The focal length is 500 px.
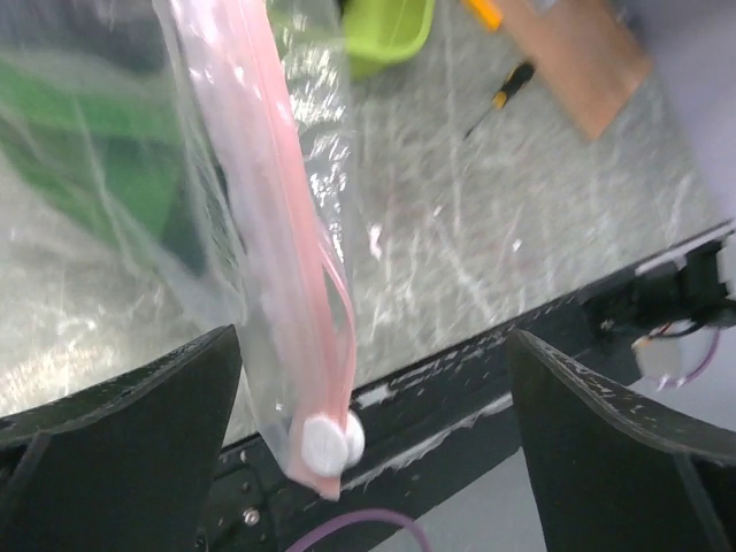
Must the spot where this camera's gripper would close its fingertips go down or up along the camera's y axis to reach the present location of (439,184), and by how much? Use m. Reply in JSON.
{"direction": "up", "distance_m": 0.116}

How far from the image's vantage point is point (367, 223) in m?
0.48

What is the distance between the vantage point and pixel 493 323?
0.52 meters

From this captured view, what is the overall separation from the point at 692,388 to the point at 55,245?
2.348 ft

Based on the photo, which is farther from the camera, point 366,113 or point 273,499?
point 366,113

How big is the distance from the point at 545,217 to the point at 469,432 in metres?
0.27

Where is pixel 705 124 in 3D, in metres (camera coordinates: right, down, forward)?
(0.531, -0.238, 0.747)

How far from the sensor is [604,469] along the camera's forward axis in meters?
0.08

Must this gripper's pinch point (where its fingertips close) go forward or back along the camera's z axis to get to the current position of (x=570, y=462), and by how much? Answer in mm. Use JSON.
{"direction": "back", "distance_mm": 54}

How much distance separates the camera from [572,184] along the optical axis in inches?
24.27

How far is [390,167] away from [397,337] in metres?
0.17

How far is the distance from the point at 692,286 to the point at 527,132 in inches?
10.19

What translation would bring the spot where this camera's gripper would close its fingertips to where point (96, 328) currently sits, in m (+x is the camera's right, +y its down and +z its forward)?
(-0.198, 0.019, 0.218)

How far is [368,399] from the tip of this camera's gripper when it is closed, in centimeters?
30.3

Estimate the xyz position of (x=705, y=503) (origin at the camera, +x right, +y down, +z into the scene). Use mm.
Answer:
(38, 26, 54)

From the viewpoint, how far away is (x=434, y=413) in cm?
46.1

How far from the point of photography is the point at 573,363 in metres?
0.11

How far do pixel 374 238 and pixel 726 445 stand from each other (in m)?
0.42

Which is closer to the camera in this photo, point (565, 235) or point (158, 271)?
point (158, 271)

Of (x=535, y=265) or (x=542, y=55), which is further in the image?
(x=542, y=55)

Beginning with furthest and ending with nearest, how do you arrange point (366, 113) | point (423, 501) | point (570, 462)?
point (366, 113)
point (423, 501)
point (570, 462)

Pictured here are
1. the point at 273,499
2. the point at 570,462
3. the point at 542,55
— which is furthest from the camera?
the point at 542,55

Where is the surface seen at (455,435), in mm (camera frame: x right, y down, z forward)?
(83, 150, 462)

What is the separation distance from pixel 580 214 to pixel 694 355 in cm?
25.2

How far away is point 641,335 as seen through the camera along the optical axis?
0.58 m

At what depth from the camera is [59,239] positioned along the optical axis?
0.37 metres

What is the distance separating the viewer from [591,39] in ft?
2.25
